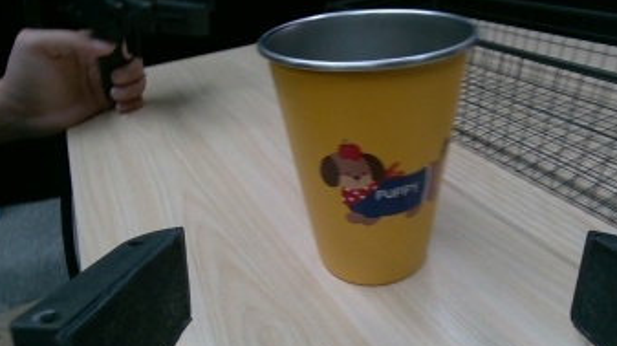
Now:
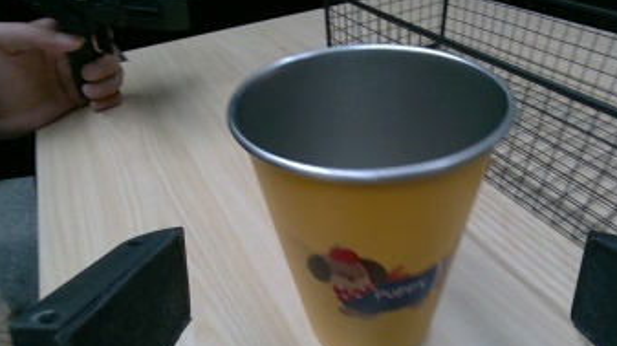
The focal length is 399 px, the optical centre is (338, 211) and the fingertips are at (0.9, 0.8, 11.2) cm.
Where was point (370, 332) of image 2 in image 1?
[373, 241]
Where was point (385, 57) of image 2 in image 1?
[378, 19]
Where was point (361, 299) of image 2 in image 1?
[365, 200]
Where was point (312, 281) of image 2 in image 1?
[323, 188]
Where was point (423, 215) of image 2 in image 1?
[412, 107]
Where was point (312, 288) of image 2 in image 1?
[323, 197]
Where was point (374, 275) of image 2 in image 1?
[375, 172]
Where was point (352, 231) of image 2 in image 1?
[356, 126]
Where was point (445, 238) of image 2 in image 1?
[432, 137]
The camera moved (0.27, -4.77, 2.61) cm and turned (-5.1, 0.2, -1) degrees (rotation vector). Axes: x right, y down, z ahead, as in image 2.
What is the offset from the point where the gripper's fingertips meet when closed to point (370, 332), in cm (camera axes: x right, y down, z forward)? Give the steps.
In image 1: (373, 241)
Lens distortion: small
With the camera's turn undone = (373, 241) rotated by (5.1, -0.2, 1) degrees = (371, 206)
Parallax in y = 206 - 332 = -126 px
Pixels from centre = 206 - 211 = -5 px
Depth = (focal length * move down - pixels from centre * move ahead) / parallax = (399 * (-4.77) - (-5) * 2.61) / (-126) = (-1903.23 - (-13.05)) / (-126) = -1890.18 / (-126) = 15.0 cm
Right of the camera = (x - centre x) * depth / focal length = (370 - 338) * 15.0 / 399 = 1.2 cm
Down from the camera = (y - centre y) * depth / focal length = (332 - 211) * 15.0 / 399 = 4.5 cm
From the fingertips = (right, down, depth) - fingertips = (1.2, 4.5, 15.0) - (0.9, 0.8, 11.2) = (0.3, 3.7, 3.8) cm
Between the fingers? no
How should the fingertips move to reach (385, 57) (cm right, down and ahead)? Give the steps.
In image 1: (378, 19)
Lens distortion: small
With the camera's turn undone = (378, 19) rotated by (5.1, -0.2, 1) degrees = (382, -26)
Parallax in y = -26 - 57 = -83 px
Pixels from centre = -26 - 211 = -237 px
Depth = (focal length * move down - pixels from centre * move ahead) / parallax = (399 * (-4.77) - (-237) * 2.61) / (-83) = (-1903.23 - (-618.57)) / (-83) = -1284.66 / (-83) = 15.5 cm
Right of the camera = (x - centre x) * depth / focal length = (385 - 338) * 15.5 / 399 = 1.8 cm
Down from the camera = (y - centre y) * depth / focal length = (57 - 211) * 15.5 / 399 = -6.0 cm
From the fingertips = (right, down, depth) - fingertips = (1.8, -6.0, 15.5) - (0.9, 0.8, 11.2) = (0.9, -6.8, 4.3) cm
Between the fingers? no
